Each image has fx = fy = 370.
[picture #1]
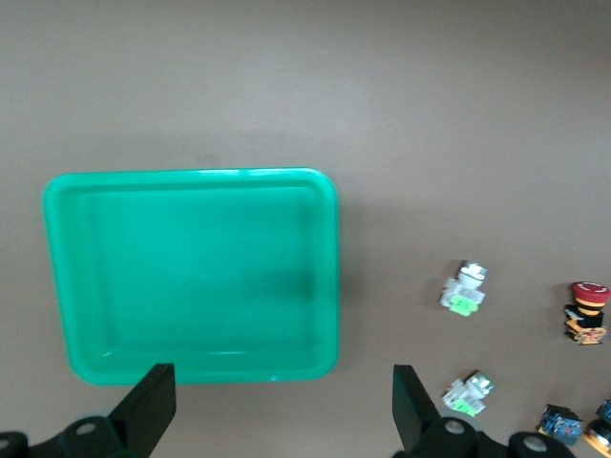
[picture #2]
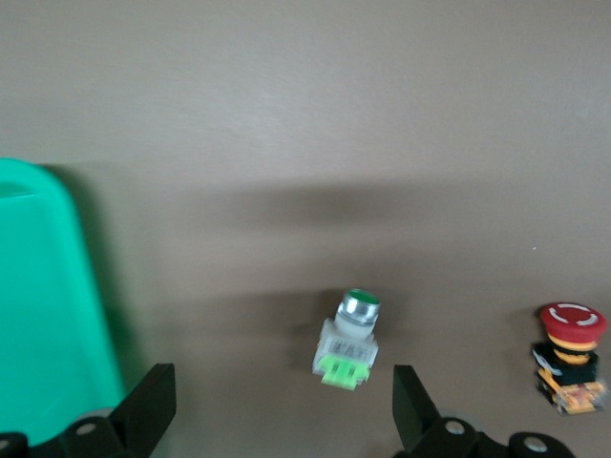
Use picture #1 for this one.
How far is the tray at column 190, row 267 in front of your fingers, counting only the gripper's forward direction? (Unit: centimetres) Approximately 30 centimetres
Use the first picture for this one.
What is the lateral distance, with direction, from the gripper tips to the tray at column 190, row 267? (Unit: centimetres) Left by 14 centimetres
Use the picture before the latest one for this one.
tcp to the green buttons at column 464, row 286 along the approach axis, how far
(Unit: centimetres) Approximately 29 centimetres
